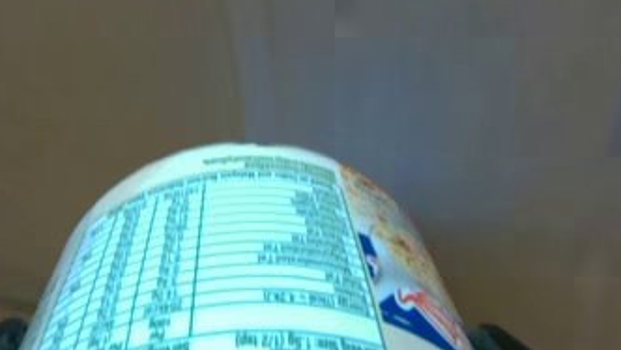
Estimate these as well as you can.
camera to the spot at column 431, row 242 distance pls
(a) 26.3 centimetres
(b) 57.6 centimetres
(a) 26.3 centimetres
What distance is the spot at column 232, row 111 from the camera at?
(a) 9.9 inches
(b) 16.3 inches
(a) 9.9 inches
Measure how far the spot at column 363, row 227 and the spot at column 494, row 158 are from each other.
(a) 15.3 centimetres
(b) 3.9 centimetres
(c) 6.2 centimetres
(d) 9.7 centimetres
(a) 15.3 centimetres
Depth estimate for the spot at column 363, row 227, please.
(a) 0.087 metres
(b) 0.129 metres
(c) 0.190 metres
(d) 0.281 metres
(a) 0.087 metres
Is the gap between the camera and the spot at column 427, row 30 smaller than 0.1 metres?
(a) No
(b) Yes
(a) No
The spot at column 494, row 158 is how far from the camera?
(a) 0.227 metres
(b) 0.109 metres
(a) 0.227 metres
